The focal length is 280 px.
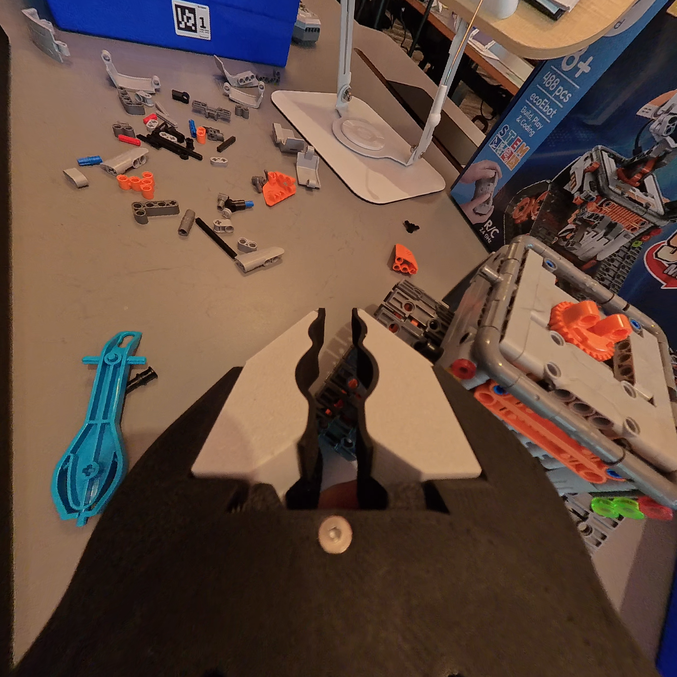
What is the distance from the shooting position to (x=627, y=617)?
7.11 inches

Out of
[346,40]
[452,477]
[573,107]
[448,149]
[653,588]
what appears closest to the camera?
[452,477]

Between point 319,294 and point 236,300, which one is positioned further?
point 319,294

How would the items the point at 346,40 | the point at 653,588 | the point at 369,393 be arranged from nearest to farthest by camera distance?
the point at 369,393
the point at 653,588
the point at 346,40

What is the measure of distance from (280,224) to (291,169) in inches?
3.57

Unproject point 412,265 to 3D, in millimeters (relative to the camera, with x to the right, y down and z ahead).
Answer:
(71, -70, 273)

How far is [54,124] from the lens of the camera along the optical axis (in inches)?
9.30

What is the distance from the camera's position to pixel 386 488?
0.075 m

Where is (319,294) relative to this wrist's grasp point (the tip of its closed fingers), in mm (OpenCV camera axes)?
(-16, -22, 83)

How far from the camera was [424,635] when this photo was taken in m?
0.039

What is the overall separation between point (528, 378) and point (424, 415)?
0.141ft

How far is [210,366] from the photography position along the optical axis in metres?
0.180

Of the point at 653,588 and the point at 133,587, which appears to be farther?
the point at 653,588

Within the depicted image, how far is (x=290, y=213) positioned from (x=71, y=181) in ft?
0.544

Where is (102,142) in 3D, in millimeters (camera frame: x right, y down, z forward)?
(-202, -167, 243)

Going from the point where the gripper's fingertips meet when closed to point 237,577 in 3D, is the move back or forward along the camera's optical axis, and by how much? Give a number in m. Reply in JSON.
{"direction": "back", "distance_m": 0.108}

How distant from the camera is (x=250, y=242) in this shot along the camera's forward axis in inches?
9.06

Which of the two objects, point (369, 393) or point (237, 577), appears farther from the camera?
point (369, 393)

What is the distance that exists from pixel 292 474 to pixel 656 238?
1.054 ft

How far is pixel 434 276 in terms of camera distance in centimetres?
29.3

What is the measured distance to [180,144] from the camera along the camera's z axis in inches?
10.75

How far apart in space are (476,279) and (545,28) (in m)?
0.217

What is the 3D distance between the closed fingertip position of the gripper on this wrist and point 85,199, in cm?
21.5

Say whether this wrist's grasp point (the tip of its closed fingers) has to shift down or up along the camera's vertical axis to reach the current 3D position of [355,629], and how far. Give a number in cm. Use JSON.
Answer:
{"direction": "down", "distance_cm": 5.5}

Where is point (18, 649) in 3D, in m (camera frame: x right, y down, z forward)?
(-0.120, 0.116, 0.106)

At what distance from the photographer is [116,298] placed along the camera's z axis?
0.183 meters

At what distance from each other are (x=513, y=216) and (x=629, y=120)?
10.3cm
